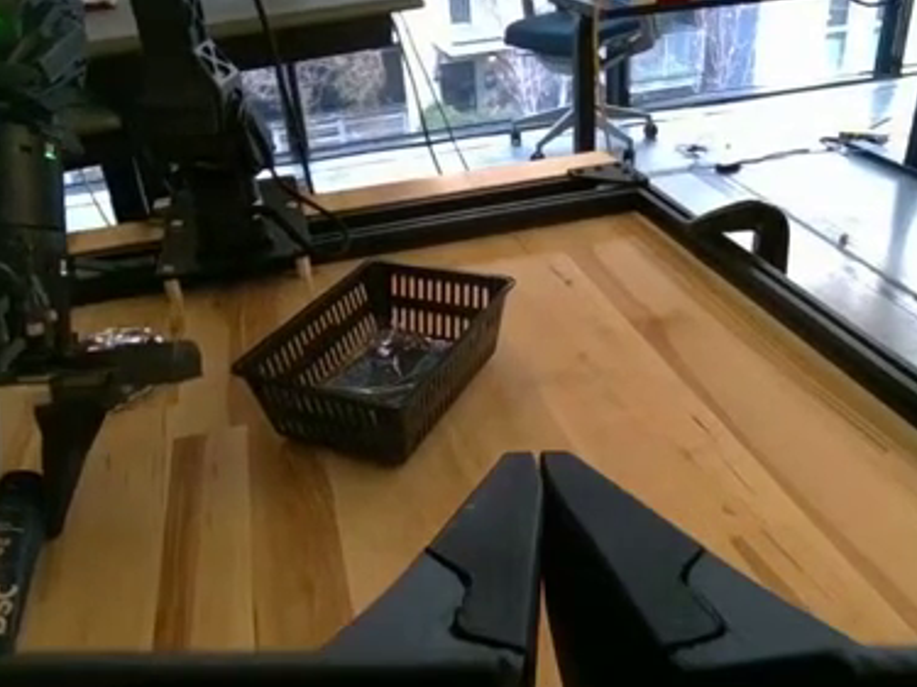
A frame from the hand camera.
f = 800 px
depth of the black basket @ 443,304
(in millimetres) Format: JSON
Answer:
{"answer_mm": 538}
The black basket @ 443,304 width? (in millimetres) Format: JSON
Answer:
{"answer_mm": 168}
